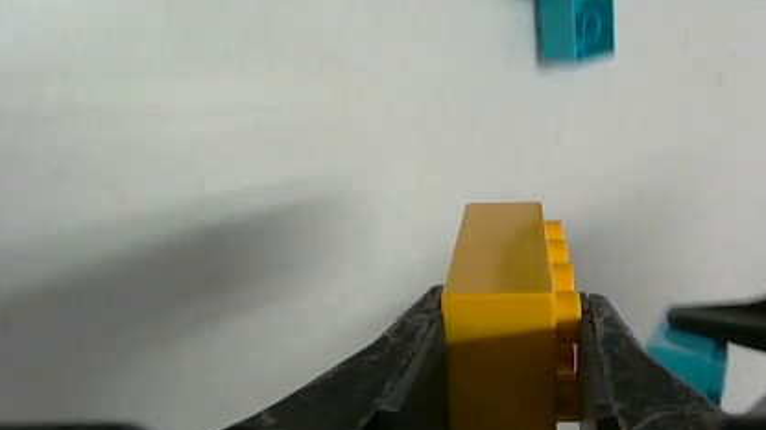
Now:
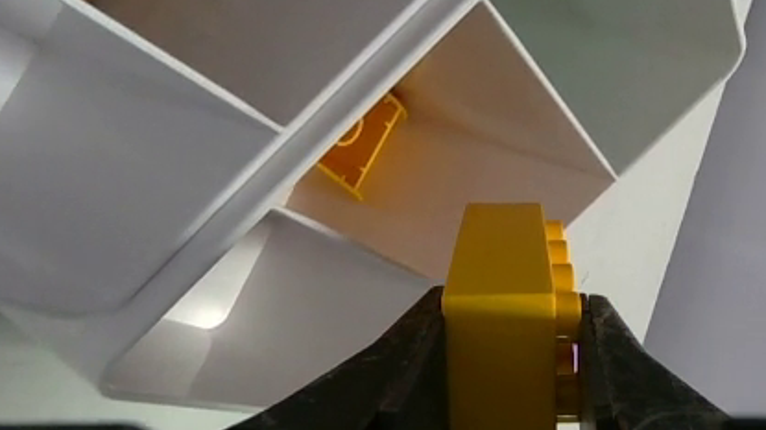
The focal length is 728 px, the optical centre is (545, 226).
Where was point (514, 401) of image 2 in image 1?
moved
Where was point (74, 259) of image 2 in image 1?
out of view
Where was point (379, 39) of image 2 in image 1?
out of view
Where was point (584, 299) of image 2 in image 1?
on the gripper
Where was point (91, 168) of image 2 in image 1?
out of view
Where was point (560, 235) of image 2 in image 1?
moved
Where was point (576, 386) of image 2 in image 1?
on the gripper
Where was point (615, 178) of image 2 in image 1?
out of view
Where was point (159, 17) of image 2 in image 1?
out of view
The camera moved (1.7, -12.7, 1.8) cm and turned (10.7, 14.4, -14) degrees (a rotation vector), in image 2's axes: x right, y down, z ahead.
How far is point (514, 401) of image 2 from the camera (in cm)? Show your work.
Match in image 1: it moved, so can't triangulate
Estimated depth ≈ 12.6 cm
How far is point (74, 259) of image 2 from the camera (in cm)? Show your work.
Match in image 1: out of view, so can't triangulate
Estimated depth ≈ 13.9 cm
